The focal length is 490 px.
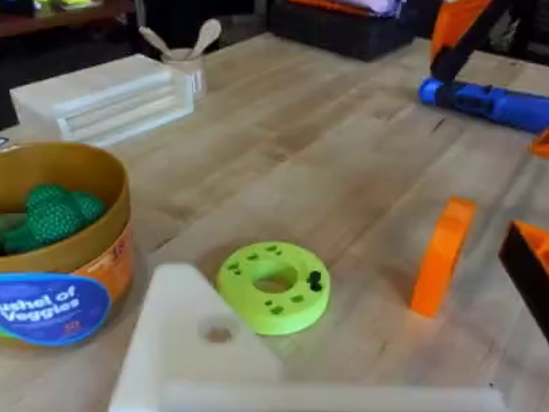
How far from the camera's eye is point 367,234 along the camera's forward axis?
460 mm

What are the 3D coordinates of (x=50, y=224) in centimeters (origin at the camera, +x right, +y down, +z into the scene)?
(-13.9, 1.2, 30.5)

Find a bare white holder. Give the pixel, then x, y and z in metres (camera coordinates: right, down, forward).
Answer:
(206,356), at (-0.014, 0.030, 0.098)

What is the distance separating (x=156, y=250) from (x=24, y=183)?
0.118 metres

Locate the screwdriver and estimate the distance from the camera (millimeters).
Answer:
(491, 104), 644 millimeters

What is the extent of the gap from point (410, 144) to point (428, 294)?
285 millimetres

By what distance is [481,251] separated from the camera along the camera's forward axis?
444 mm

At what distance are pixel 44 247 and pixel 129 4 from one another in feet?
5.117

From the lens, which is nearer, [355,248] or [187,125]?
[355,248]

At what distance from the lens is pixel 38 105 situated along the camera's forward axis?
1.831ft

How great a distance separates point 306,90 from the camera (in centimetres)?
73.7

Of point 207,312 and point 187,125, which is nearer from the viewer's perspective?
point 207,312

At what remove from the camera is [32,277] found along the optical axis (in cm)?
28.9

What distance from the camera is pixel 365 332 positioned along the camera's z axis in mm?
364

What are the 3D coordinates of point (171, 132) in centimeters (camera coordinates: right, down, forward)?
(-13.0, -9.3, 61.9)

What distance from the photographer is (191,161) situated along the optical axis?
56.1cm

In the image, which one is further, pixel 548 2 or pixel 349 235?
pixel 548 2

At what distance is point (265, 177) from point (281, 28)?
49.0 centimetres

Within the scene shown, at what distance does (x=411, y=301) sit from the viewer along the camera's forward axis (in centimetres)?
39.0
